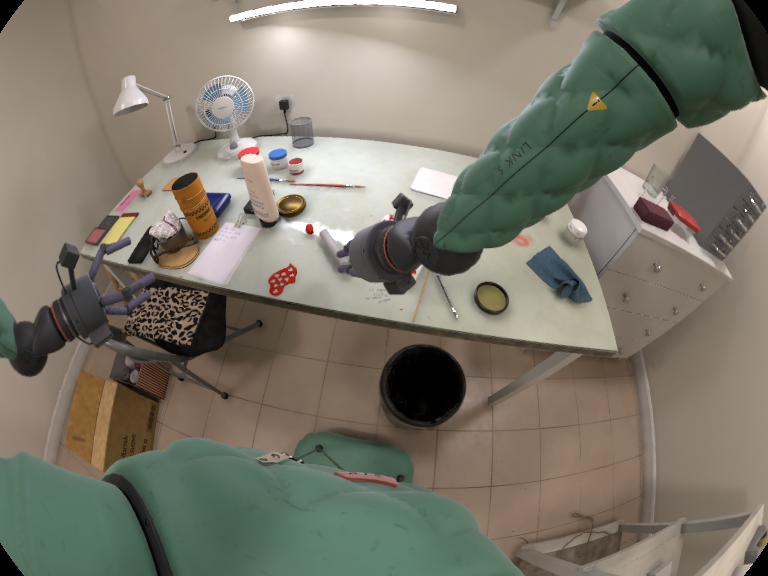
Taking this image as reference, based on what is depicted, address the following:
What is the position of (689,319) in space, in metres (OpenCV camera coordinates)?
(1.641, 0.169, 0.829)

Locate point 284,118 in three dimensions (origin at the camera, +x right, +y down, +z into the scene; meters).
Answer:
(-0.398, -0.678, 0.920)

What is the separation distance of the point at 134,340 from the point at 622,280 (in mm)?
2356

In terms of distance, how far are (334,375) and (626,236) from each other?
4.069ft

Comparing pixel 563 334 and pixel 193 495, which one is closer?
pixel 193 495

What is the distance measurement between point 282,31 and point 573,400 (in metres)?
2.041

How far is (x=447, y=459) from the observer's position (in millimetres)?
982

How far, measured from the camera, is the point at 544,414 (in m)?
1.089

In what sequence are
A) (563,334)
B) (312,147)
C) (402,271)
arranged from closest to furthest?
1. (402,271)
2. (563,334)
3. (312,147)

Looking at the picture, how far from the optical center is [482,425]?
1.068 m

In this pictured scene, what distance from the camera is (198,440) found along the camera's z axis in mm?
193

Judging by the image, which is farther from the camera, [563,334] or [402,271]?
[563,334]

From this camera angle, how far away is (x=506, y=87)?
0.700 m

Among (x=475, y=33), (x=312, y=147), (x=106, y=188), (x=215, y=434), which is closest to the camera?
(x=475, y=33)

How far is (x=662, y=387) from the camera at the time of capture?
93.1 centimetres

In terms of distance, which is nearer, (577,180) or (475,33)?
(577,180)

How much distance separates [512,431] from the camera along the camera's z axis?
1048mm

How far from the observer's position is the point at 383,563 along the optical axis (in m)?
0.112

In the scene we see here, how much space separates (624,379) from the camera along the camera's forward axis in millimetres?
1176

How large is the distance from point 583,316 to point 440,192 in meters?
0.507

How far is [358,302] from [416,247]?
283 mm

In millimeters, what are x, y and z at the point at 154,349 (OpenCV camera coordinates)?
(-1259, 337, 1134)

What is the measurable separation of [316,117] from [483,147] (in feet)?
2.127
